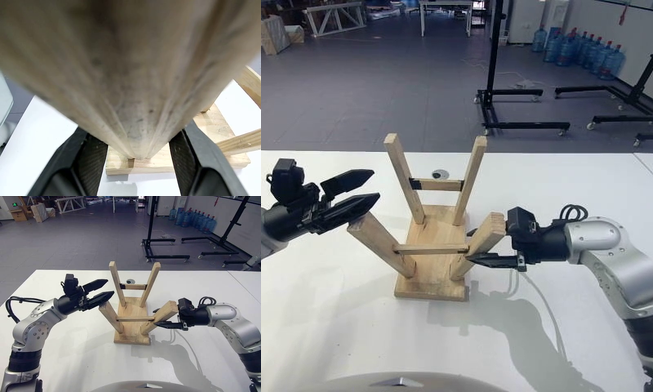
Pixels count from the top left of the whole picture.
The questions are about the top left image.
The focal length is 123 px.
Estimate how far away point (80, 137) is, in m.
0.065
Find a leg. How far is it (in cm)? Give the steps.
Pixel: (131, 82)
Edges: (13, 79), (231, 79)
Span in the image = 231 - 13 = 218 px
Actual span ≈ 7.2 cm
Depth = focal length · actual span / span in the image = 123 · 7.2 / 218 = 4.1 cm
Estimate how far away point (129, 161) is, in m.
0.176
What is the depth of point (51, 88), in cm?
4.0
